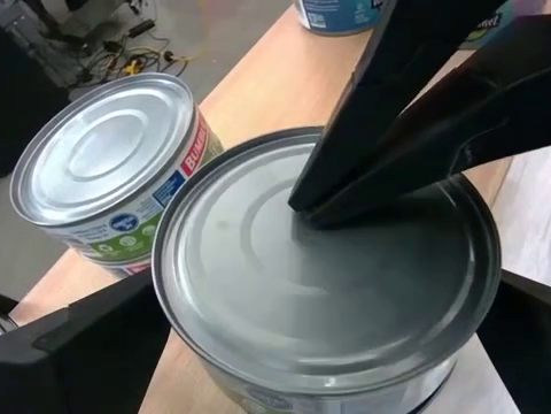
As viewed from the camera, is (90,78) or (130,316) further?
(90,78)

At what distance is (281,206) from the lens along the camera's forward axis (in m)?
0.10

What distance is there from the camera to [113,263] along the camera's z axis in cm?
16.3

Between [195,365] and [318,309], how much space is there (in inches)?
3.81

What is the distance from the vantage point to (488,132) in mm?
71

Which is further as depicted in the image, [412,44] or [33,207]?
[33,207]

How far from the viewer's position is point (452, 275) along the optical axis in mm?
85

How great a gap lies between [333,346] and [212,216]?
4.8 centimetres

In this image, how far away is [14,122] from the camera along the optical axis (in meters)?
2.16

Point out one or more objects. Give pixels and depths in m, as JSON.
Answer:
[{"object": "silver-lidded can", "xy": [319, 277], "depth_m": 0.091}]

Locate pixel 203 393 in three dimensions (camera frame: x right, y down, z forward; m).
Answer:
(-0.029, 0.076, 0.152)

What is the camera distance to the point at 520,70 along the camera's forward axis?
2.57 inches

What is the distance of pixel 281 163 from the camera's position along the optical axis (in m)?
0.12

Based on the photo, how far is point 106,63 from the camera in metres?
2.67

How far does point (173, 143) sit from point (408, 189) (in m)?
0.10

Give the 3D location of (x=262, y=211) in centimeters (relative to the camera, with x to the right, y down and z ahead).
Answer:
(-0.4, 0.1, 10.6)

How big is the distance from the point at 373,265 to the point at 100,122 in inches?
5.53

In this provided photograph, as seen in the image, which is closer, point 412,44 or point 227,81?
point 412,44
